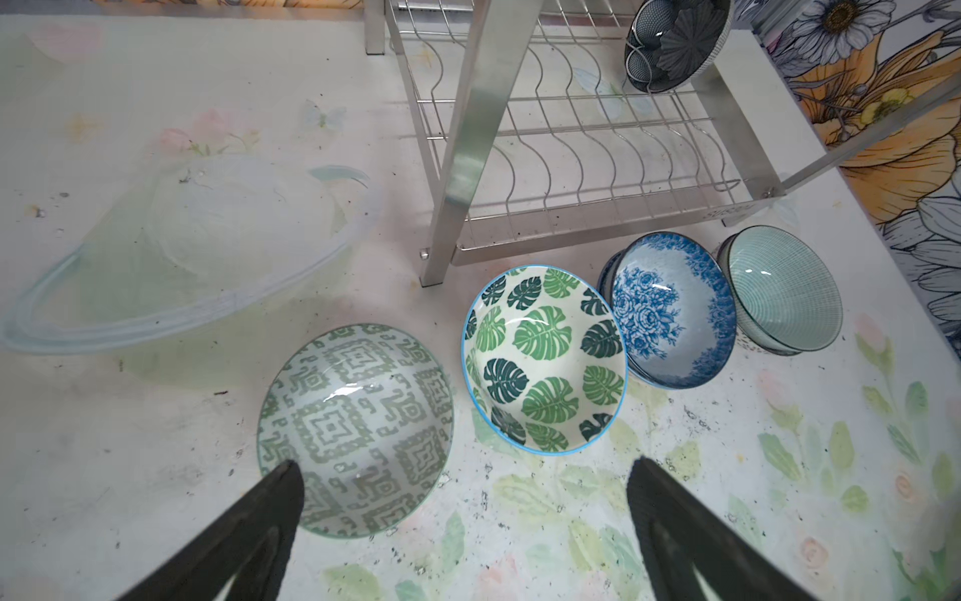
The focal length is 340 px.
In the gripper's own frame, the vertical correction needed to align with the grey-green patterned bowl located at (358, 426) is 11.3 cm down.
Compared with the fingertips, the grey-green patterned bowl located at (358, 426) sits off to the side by 8.1 cm left.
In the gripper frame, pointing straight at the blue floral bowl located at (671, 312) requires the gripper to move down.
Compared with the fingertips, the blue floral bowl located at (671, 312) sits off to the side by 19.5 cm right.
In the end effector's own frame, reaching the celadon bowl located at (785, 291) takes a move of 32.4 cm right, 6.6 cm down and 23.8 cm forward.
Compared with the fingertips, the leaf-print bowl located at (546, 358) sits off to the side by 6.8 cm right.
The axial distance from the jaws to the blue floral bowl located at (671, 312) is 21.1 cm.
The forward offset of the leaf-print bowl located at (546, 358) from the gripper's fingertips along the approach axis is 16.6 cm.
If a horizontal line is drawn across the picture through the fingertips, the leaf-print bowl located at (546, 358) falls above it.
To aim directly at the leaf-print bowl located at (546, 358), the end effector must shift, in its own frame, down.
